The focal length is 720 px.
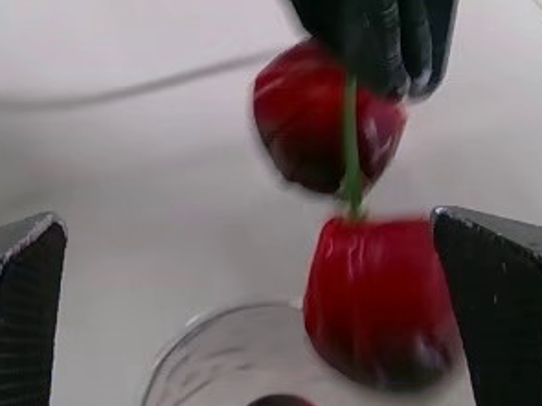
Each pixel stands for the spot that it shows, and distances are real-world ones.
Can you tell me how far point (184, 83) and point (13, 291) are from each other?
0.859 feet

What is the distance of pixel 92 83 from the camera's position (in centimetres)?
32.3

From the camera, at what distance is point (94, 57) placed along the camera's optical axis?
1.083ft

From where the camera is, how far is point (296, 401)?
236mm

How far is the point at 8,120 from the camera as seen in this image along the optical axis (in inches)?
12.12

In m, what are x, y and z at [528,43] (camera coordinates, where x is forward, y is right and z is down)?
(0.370, 0.125, -0.079)

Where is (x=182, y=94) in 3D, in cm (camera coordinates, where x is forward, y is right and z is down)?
(32.5, -4.1, -4.9)

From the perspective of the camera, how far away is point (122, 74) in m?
0.327

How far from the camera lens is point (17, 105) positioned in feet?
1.025

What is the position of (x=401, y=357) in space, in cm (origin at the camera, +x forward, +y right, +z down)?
(11.5, 1.9, 2.4)

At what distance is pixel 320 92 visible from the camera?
113 mm

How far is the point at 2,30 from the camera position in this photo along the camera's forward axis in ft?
1.091

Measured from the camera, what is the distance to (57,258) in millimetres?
97
